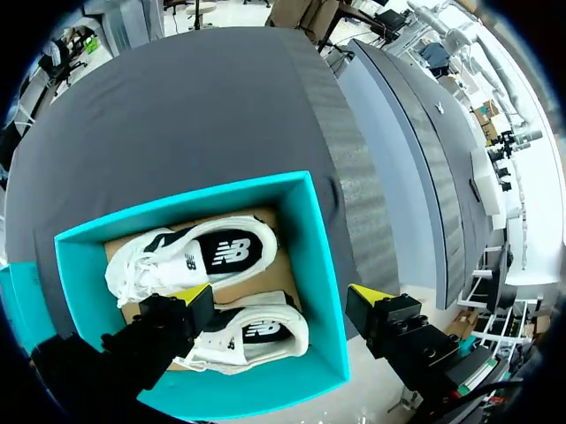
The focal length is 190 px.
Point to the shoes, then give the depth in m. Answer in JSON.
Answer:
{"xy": [191, 256], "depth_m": 0.203}

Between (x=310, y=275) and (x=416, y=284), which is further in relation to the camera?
(x=416, y=284)

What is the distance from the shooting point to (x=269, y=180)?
0.188 meters

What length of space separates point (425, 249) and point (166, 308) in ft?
2.652

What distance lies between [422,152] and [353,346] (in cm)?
141.9

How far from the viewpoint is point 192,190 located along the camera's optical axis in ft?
0.975

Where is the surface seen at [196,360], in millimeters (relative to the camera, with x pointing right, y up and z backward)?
(-113, -193, -175)

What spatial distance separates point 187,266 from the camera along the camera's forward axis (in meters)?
0.196

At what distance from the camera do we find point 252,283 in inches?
11.79

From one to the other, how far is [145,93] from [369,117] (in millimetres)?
842

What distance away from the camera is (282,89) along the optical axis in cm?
37.1

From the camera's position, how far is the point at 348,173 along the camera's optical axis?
0.382 meters

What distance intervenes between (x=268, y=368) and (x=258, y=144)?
1.366 ft

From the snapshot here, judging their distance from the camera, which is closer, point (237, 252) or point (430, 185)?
point (237, 252)

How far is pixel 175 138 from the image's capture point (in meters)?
0.298

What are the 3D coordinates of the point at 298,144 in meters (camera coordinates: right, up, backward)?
(0.035, 0.147, -0.359)

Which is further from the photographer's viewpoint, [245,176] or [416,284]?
[416,284]

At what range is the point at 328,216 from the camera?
0.354 meters
